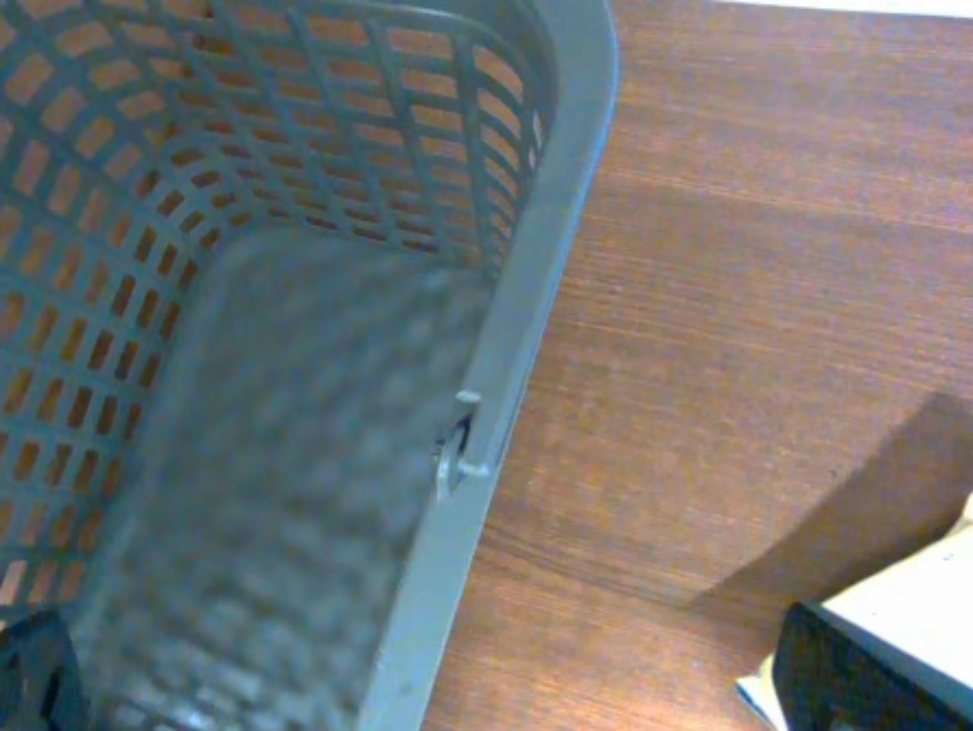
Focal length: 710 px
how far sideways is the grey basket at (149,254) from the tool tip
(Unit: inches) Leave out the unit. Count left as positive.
+7.1
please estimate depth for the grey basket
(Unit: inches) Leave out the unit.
17.9
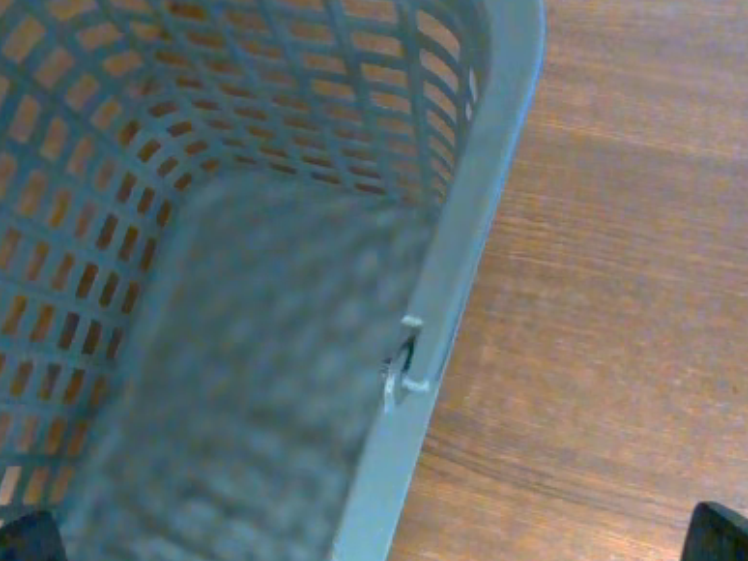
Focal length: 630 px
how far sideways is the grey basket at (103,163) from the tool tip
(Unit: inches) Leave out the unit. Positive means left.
+7.2
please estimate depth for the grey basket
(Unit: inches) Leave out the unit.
16.5
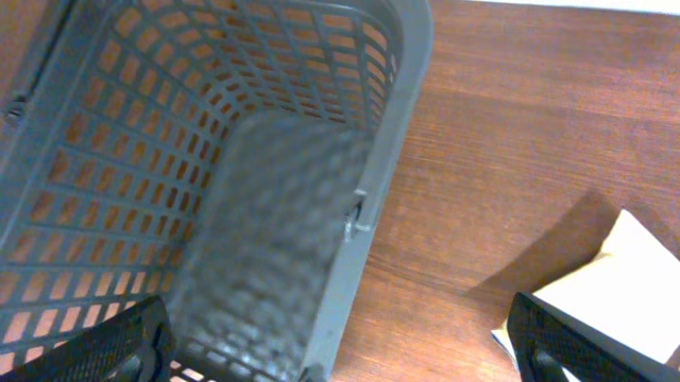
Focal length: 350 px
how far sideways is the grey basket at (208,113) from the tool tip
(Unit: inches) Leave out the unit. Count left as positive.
+6.9
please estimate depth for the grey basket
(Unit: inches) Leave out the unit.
18.0
